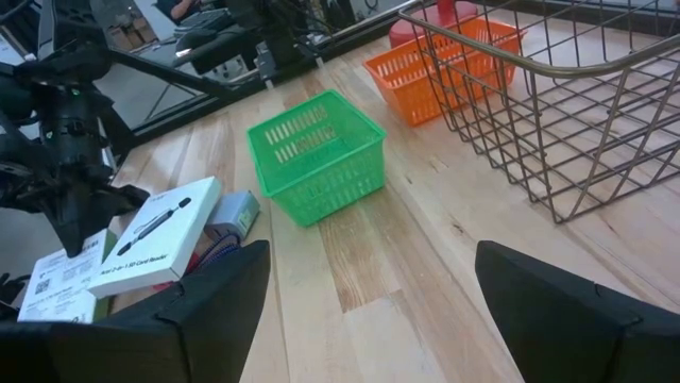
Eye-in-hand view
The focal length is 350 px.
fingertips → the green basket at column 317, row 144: 320 millimeters.
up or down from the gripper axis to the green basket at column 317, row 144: Down.
